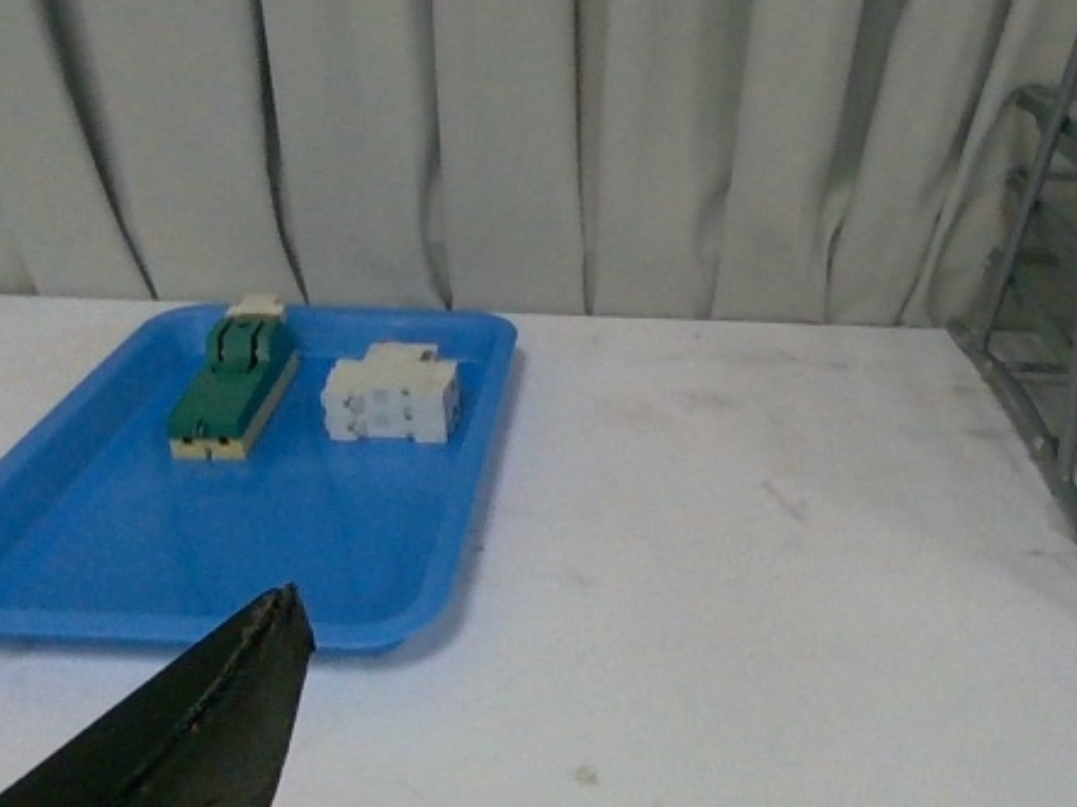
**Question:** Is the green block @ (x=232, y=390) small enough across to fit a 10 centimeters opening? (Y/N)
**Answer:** Y

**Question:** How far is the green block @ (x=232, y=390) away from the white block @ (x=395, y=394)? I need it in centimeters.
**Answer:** 10.6 centimeters

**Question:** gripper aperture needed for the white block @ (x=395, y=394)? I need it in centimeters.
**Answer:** 8.3 centimeters

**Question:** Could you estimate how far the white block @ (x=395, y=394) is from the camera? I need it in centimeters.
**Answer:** 58.9 centimeters

